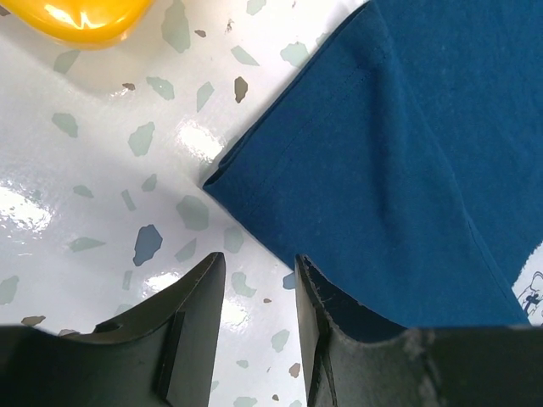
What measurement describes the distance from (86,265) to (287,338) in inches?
4.88

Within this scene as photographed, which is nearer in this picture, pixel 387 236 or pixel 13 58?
pixel 13 58

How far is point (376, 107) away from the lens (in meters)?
0.200

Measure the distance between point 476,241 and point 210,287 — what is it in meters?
0.233

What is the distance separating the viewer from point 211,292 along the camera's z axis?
0.115 m

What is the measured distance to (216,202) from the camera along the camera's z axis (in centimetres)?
17.4

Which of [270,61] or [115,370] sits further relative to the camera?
[270,61]

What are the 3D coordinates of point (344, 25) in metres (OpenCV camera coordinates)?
(0.037, -0.100, 0.182)

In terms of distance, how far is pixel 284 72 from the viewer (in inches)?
6.90

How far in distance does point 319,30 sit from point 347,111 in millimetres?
46

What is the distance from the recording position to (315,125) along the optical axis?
186 millimetres

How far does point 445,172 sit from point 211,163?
165 millimetres

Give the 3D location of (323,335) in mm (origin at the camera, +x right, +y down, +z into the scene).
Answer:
(10, 27, 70)

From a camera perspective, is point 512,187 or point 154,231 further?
point 512,187

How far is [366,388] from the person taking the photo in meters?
0.049

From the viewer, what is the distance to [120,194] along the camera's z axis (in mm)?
156

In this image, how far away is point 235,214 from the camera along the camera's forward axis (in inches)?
6.99

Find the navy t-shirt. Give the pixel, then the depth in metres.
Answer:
[407, 127], 0.213 metres
